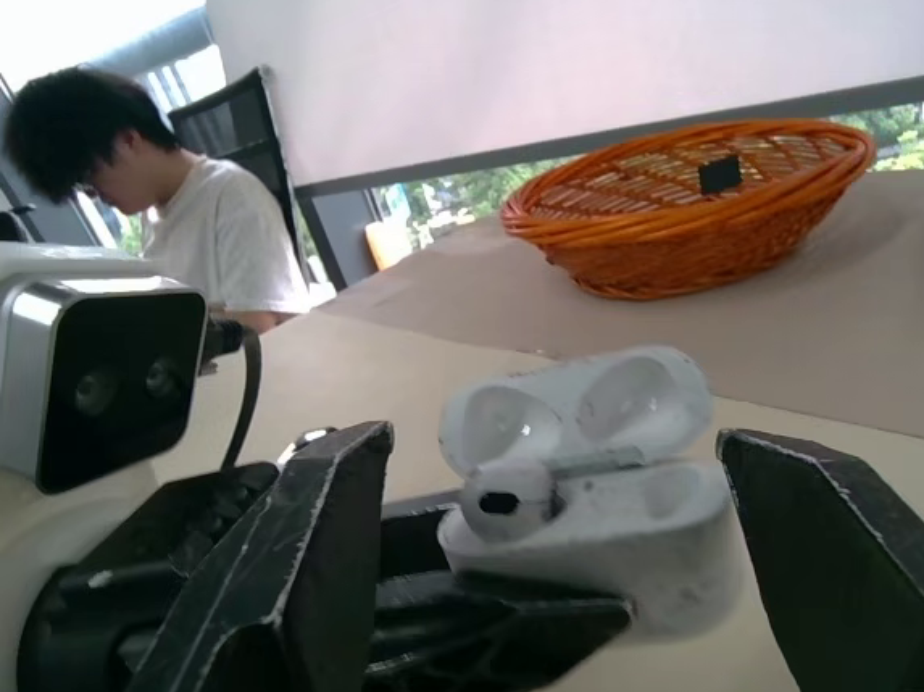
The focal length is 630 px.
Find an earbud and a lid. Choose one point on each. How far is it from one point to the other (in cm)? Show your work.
Earbud: at (510, 496), depth ~ 10.5 cm
Lid: at (632, 407), depth ~ 11.3 cm
Gap across the image ~ 2.6 cm
Depth gap = 11.3 - 10.5 = 0.8 cm
Total distance = sqrt(gap across the image**2 + depth gap**2) = sqrt(2.6**2 + 0.8**2) = 2.7 cm
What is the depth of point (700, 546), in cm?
10.0
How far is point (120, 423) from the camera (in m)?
0.13
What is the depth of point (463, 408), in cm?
11.6
